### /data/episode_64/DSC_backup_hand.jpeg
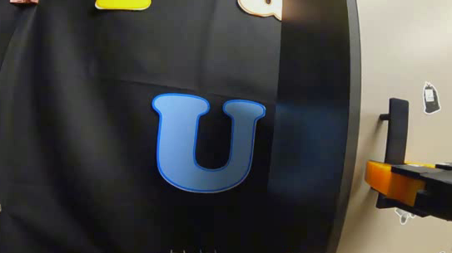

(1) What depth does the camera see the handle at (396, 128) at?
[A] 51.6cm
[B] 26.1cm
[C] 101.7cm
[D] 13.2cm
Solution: B
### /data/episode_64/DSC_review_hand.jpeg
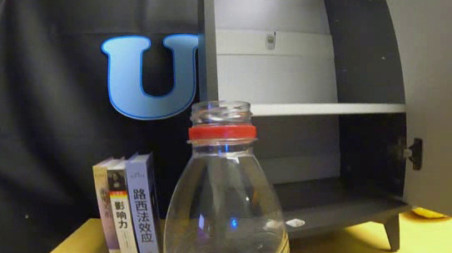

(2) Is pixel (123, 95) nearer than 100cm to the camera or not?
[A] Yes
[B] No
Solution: A
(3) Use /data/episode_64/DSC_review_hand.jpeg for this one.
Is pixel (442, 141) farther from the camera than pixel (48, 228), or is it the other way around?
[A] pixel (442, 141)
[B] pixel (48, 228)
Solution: B
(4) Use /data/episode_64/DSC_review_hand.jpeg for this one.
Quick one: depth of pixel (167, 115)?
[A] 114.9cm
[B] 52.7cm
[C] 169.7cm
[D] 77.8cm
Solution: D
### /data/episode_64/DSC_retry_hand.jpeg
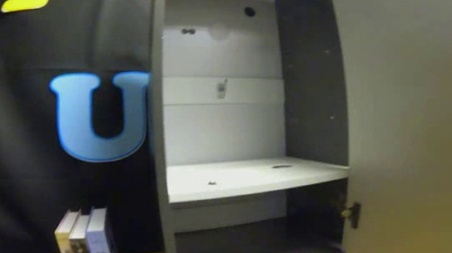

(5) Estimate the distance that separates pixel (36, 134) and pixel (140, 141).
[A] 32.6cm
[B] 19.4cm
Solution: A
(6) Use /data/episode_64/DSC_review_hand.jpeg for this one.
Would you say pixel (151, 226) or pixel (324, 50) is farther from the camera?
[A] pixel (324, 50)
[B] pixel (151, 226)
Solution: A
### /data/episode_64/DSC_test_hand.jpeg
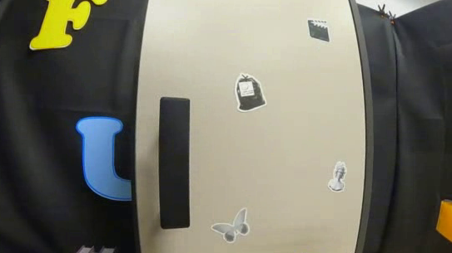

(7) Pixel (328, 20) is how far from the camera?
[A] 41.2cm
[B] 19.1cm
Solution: A
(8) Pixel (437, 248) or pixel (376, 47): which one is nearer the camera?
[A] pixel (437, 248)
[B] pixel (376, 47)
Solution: A
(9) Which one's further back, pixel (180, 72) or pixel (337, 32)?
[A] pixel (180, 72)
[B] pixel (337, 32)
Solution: B
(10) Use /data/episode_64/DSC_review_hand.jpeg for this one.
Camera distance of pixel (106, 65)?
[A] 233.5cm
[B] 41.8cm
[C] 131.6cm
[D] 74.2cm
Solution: D
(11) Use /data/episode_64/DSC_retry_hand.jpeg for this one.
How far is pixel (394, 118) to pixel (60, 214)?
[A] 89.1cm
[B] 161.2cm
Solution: A
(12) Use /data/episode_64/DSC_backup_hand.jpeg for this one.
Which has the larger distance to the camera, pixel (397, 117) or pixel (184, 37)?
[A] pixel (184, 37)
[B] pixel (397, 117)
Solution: A
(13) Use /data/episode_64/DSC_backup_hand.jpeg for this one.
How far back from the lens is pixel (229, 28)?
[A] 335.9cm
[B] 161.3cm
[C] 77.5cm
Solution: C
